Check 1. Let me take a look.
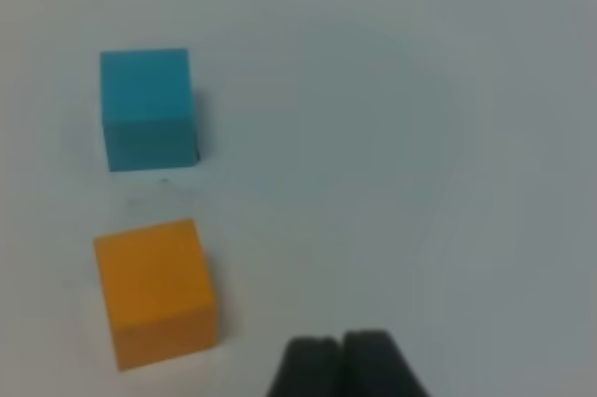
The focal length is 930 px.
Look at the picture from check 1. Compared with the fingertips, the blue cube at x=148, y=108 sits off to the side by 6.2 centimeters to the left.
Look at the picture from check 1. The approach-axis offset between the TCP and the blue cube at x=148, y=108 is 29.0 centimeters.
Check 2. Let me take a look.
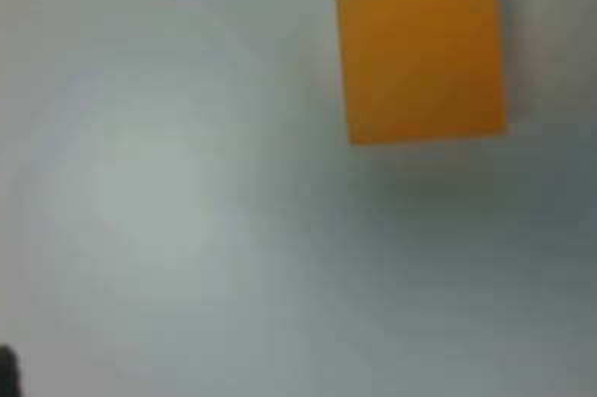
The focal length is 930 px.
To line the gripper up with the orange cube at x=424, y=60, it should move 3.3 centimeters to the right and 0.4 centimeters up.
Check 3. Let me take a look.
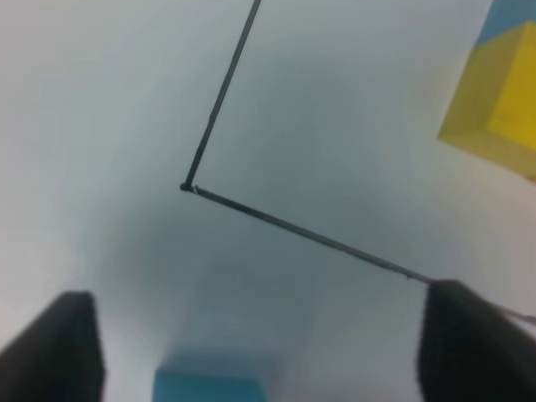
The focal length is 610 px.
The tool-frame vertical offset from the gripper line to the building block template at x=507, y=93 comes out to 1.7 centimeters up.
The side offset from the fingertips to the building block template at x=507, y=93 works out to 9.1 centimeters to the right.
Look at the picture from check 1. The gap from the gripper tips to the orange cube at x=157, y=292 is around 24.2 centimeters.
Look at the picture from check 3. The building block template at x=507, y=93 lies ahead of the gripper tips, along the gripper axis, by 9.4 centimeters.
